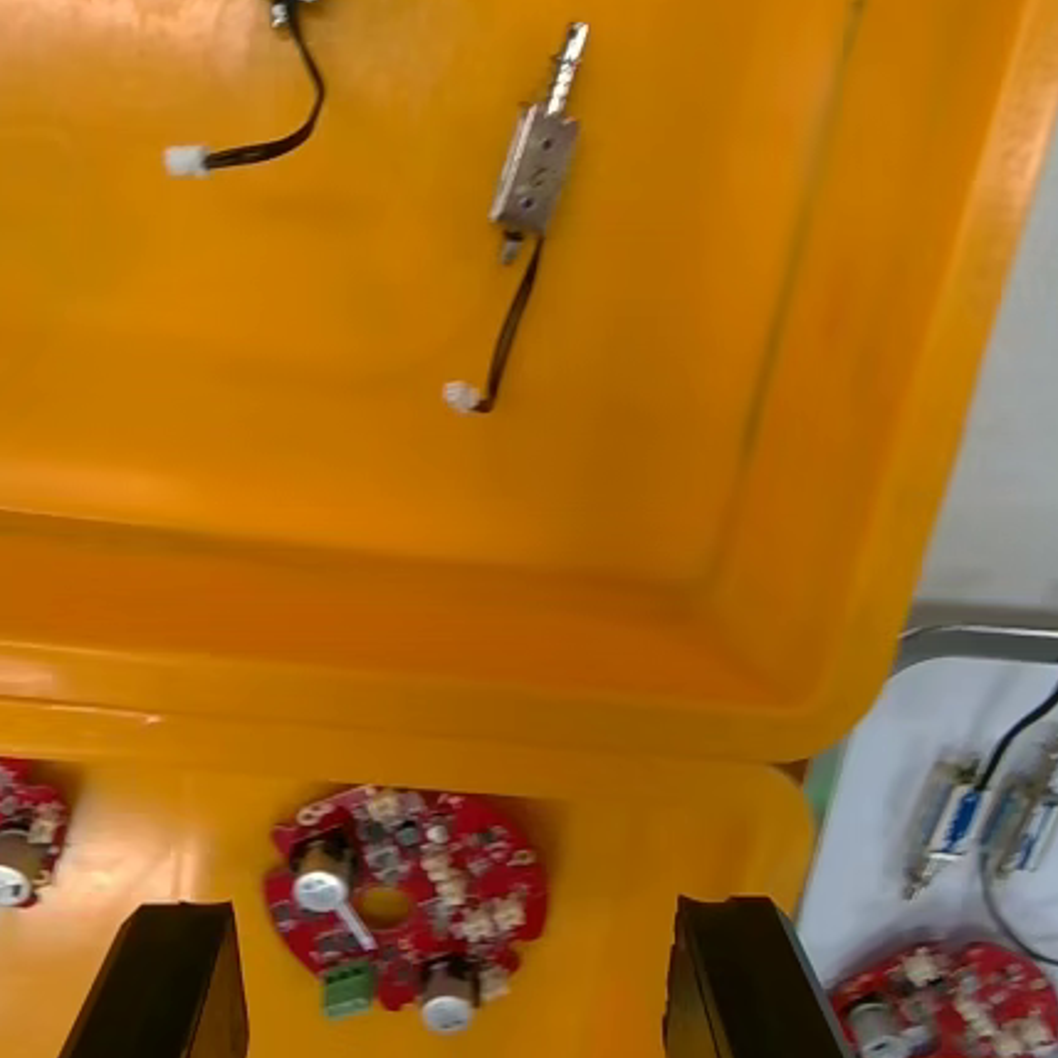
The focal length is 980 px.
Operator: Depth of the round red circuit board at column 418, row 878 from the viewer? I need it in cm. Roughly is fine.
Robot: about 31 centimetres
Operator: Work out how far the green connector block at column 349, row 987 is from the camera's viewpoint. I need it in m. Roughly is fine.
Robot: about 0.31 metres
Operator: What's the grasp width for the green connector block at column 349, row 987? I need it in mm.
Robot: about 17 millimetres
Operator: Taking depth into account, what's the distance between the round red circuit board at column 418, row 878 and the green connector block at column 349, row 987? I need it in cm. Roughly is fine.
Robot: about 4 centimetres
